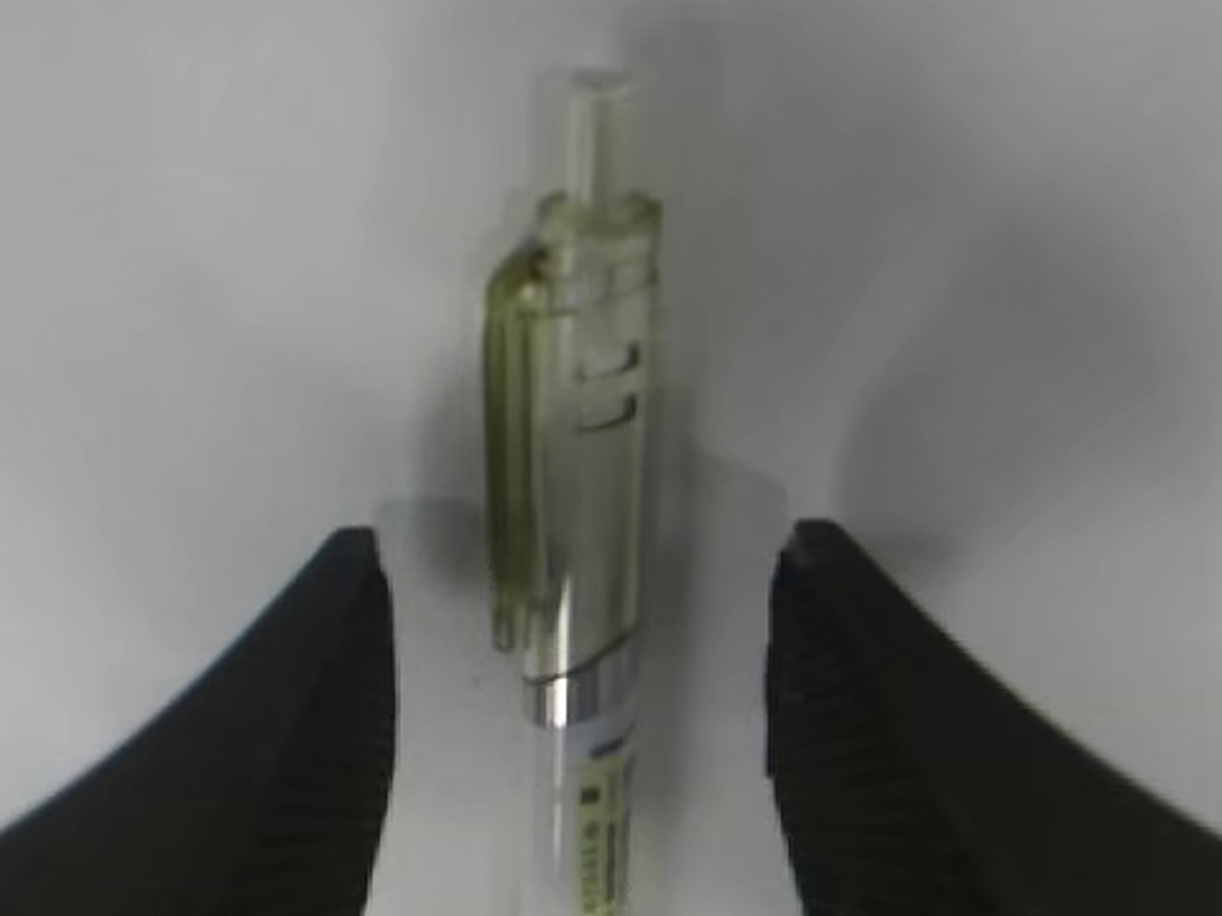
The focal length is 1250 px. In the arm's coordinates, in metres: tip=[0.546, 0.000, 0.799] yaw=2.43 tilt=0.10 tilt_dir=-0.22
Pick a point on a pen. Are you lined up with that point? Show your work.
Pen: pixel (582, 577)
Where the gripper would land: (574, 561)
Error right in the picture ≈ 0.000 m
Error up in the picture ≈ 0.003 m
Picture right, in the arm's axes = (cos(yaw), sin(yaw)) = (cos(2.43), sin(2.43)) = (-0.757, 0.653)
Picture up, in the arm's axes = (-sin(yaw), cos(yaw)) = (-0.653, -0.757)
Move = error right × picture right + error up × picture up = 0.000 × (-0.757, 0.653) + 0.003 × (-0.653, -0.757) = (-0.002, -0.002) m
Goal = tip + move = (0.546, 0.000) + (-0.002, -0.002) = (0.544, -0.002) m
Distance to move = √((-0.002)² + (-0.002)²) = 0.003 m
Lined up (within 0.02 m)? 0.003 < 0.02, so yes
